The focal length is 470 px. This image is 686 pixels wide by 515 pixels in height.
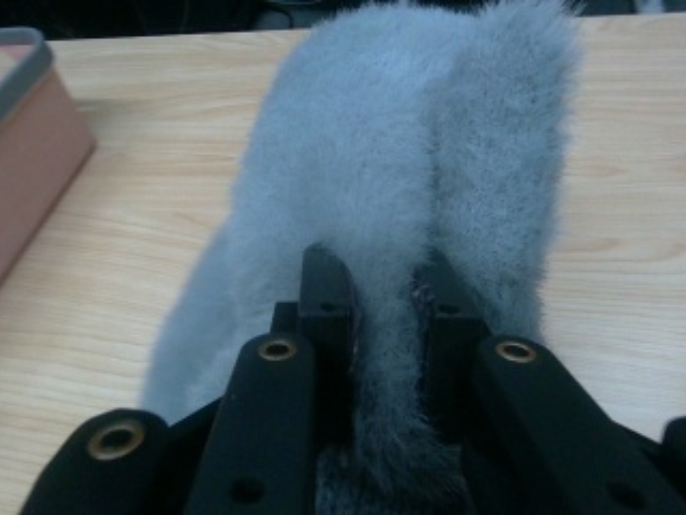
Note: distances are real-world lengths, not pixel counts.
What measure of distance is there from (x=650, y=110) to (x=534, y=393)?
34.7 cm

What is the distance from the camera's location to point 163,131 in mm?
381

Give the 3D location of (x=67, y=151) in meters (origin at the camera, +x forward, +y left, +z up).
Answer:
(0.345, 0.211, 0.081)

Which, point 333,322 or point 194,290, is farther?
point 194,290

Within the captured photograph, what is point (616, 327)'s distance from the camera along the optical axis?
23.6 cm

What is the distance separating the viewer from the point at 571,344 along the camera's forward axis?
23.3 centimetres

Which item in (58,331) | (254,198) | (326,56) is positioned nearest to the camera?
(254,198)

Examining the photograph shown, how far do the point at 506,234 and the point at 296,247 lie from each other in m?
0.048

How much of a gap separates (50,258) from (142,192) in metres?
0.077

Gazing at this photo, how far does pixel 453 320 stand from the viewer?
7.6 cm

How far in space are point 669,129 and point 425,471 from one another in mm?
331

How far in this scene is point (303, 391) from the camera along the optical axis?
2.46 inches

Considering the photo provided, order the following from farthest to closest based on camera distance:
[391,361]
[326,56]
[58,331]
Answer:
[58,331], [326,56], [391,361]

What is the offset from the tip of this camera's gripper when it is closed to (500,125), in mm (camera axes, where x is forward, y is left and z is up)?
(1, -34, 38)

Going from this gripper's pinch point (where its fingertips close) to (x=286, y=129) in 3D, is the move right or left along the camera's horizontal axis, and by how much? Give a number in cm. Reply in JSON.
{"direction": "left", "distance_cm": 2.0}

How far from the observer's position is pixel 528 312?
0.108 m

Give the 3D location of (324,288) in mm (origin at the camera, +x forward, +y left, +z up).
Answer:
(85, 3, -6)

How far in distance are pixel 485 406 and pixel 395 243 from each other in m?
0.040

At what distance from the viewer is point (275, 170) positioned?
126 millimetres

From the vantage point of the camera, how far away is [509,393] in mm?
62

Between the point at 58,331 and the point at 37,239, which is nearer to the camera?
the point at 58,331

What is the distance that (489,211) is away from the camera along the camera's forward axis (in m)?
0.107

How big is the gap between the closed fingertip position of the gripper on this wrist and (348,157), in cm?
3.1

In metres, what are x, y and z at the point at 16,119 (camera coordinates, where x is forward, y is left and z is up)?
(0.294, 0.214, 0.091)

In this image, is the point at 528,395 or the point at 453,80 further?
the point at 453,80

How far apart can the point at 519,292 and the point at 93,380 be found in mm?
234

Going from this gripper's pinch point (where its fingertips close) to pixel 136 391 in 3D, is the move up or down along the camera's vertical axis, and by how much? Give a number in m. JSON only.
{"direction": "down", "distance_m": 0.065}
